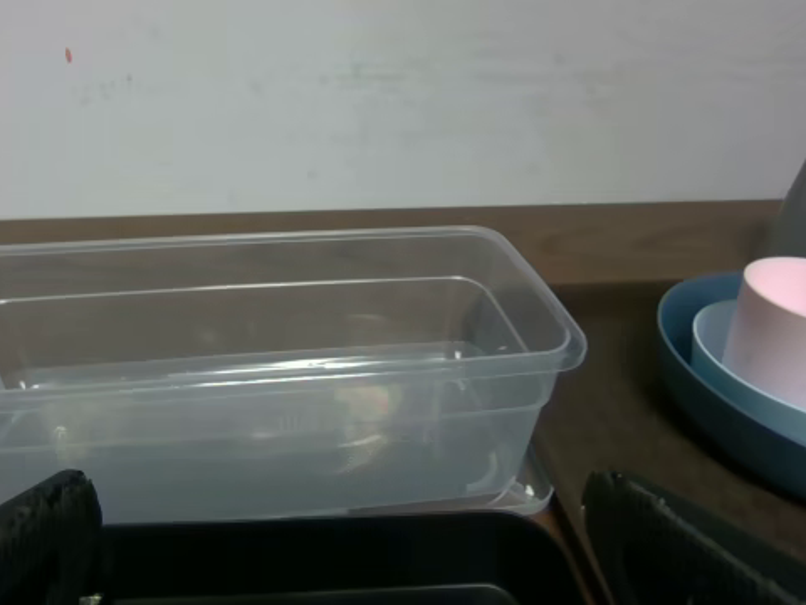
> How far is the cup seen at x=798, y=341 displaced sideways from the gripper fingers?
235 millimetres right
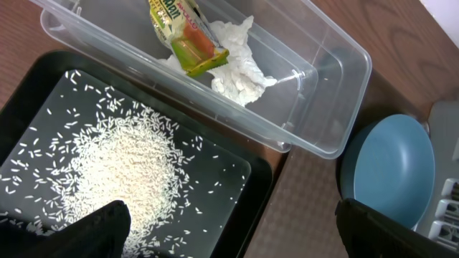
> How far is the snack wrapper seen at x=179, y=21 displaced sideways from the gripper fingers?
49 millimetres left
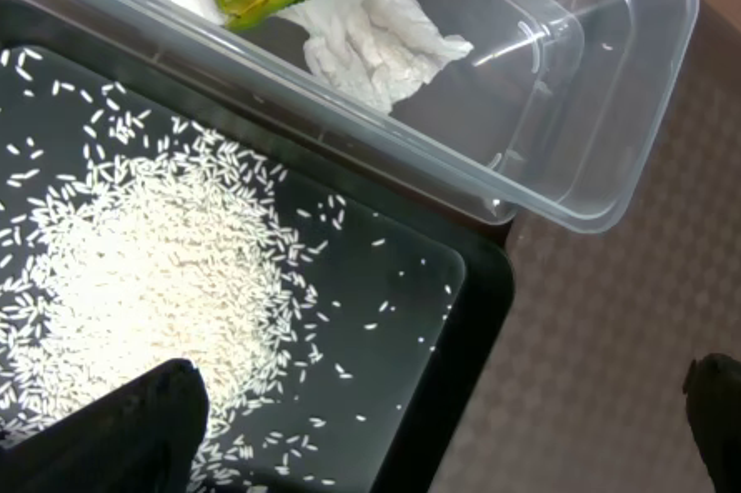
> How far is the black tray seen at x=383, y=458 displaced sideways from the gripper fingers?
32 millimetres left
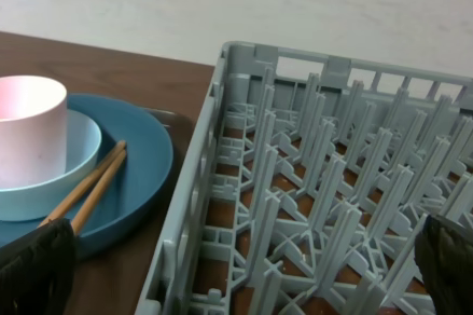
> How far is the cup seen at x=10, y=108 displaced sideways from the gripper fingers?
194 millimetres left
